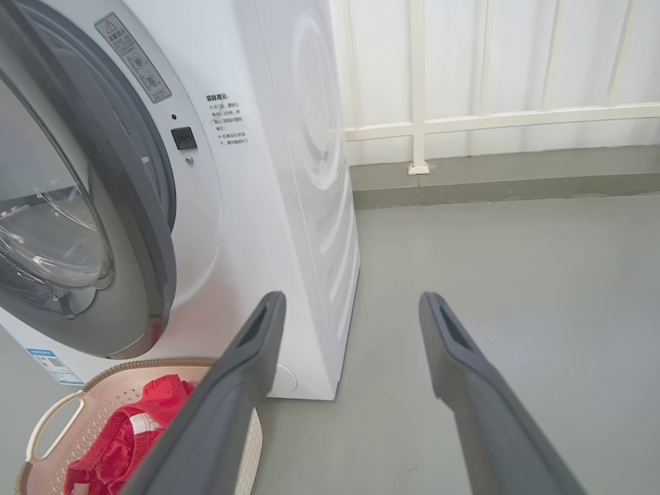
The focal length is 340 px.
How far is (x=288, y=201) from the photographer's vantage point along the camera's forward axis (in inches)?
14.44

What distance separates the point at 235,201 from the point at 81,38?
0.680ft

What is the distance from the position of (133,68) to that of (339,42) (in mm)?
834

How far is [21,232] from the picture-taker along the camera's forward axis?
45.0cm

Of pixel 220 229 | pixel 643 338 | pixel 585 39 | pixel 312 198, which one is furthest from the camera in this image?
pixel 585 39

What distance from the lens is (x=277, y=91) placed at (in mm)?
344

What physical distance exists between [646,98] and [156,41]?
1339mm

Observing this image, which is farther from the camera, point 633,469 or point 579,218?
point 579,218

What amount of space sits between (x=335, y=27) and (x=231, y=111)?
0.850 meters

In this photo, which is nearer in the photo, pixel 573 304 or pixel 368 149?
pixel 573 304

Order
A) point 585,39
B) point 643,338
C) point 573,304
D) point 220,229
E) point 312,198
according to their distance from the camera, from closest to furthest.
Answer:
point 220,229 → point 312,198 → point 643,338 → point 573,304 → point 585,39

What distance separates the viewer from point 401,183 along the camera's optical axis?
3.565 feet

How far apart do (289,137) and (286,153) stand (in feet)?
0.072

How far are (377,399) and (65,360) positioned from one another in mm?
559

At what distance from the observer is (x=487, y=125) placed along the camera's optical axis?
3.335 feet

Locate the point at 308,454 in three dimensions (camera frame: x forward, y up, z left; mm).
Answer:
(487, -306, 31)

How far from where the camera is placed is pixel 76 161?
23.9 centimetres

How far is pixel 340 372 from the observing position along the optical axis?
1.909 ft

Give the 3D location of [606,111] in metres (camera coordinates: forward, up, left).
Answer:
(0.950, 0.413, -0.837)

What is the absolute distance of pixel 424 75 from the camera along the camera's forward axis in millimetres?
1016

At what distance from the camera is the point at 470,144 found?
117.2 centimetres

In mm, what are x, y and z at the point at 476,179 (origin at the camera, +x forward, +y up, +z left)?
(1048, 217, -473)

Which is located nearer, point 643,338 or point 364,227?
point 643,338
